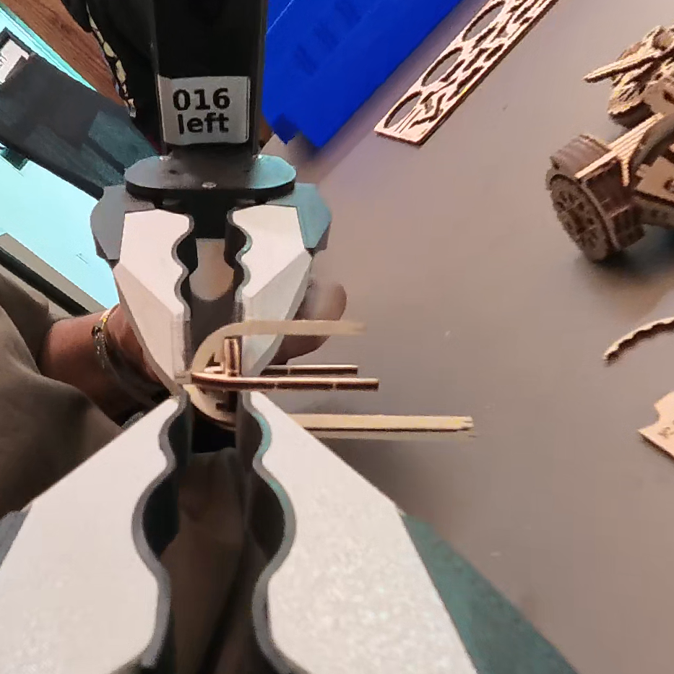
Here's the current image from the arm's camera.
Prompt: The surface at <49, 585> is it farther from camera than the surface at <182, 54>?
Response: Nope

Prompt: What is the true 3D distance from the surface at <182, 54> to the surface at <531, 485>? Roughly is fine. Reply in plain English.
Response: About 8 inches.

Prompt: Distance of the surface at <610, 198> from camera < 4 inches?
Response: Nope

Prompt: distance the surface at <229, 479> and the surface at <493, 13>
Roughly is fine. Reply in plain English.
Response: Approximately 15 inches.

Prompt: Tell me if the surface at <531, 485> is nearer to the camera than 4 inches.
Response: Nope

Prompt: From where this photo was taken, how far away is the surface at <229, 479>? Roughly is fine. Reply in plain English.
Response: Somewhere near 13 inches.

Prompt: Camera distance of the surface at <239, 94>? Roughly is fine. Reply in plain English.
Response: Its depth is about 10 inches.

